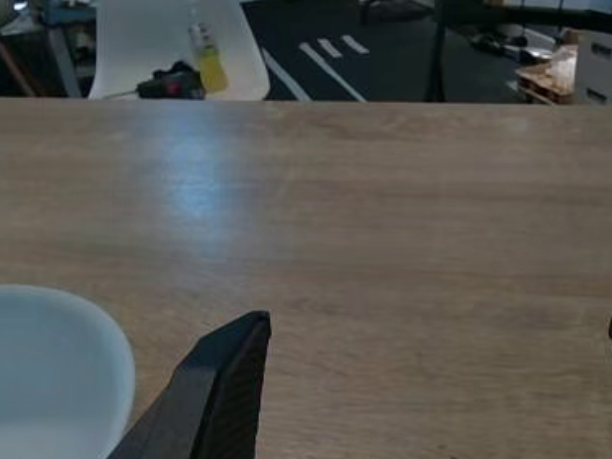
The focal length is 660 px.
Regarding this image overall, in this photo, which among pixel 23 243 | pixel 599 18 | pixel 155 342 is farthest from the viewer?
pixel 599 18

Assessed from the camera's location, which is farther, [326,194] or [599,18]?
[599,18]

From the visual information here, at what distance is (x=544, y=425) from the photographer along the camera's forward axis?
0.247m

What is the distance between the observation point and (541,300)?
31.7 centimetres

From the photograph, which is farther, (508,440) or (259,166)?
(259,166)

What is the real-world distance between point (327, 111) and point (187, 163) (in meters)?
0.138

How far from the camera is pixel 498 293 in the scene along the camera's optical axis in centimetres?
32.6

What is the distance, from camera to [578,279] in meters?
0.331

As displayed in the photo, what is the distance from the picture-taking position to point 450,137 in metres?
0.510

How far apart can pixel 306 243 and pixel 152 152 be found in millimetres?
198

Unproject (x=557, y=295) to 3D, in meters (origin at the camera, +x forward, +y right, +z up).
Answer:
(0.320, 0.126, -0.033)

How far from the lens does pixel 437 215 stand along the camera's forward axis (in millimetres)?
404

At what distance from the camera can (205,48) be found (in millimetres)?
1260

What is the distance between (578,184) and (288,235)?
0.194m

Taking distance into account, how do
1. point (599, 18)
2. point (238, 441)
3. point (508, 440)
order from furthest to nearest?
point (599, 18), point (508, 440), point (238, 441)

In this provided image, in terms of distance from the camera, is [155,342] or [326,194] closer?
[155,342]

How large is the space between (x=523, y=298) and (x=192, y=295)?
0.558 ft

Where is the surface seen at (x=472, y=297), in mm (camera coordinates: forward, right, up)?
(326, 84, -34)

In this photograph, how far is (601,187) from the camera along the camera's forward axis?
41.5 cm

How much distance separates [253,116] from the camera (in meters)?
0.584

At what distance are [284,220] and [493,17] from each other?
0.815m

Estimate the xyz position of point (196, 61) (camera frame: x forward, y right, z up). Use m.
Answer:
(1.268, -0.201, 0.314)

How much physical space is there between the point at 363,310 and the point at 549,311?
9.0 centimetres
